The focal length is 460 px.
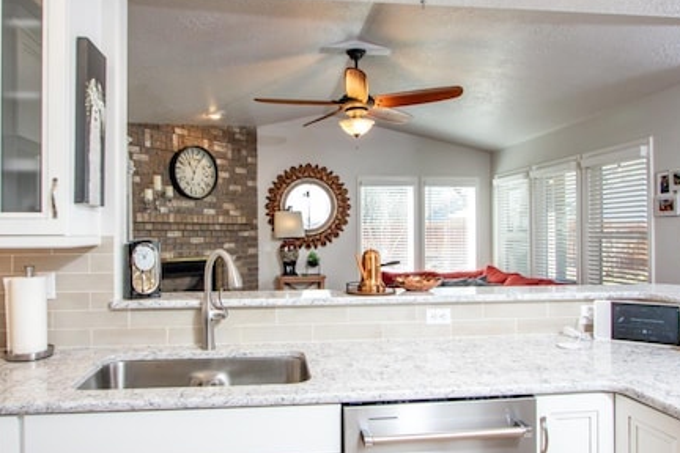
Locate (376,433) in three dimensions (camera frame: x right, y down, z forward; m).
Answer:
(0.10, 0.57, 1.27)

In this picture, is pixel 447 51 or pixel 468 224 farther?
pixel 468 224

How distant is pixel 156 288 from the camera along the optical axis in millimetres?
1829

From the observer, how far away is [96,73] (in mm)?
1605

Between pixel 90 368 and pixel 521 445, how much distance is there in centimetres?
137

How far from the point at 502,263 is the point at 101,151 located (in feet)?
18.2

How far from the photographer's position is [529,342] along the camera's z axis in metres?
1.86

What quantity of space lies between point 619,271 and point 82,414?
4.19 metres

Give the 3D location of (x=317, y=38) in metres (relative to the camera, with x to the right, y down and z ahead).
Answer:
(-0.17, -1.36, 3.30)

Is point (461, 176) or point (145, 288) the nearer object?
point (145, 288)

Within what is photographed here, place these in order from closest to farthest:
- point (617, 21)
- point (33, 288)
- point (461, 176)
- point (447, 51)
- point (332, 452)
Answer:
point (332, 452), point (33, 288), point (617, 21), point (447, 51), point (461, 176)

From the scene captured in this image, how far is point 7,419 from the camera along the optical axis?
117 cm

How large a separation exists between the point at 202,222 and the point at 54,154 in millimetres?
4039

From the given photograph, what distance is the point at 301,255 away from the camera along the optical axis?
19.8 feet

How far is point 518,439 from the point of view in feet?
4.38

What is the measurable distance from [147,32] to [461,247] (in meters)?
4.92

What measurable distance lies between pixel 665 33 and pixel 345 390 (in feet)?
9.11

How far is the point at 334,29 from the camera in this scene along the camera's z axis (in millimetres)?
3176

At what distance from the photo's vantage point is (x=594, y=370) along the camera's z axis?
1513 mm

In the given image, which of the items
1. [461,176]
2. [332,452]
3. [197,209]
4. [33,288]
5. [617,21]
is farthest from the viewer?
[461,176]

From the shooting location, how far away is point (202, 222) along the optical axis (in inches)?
212

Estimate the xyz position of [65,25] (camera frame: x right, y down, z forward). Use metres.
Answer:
(-0.87, -0.63, 1.41)

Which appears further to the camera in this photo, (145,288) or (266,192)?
(266,192)
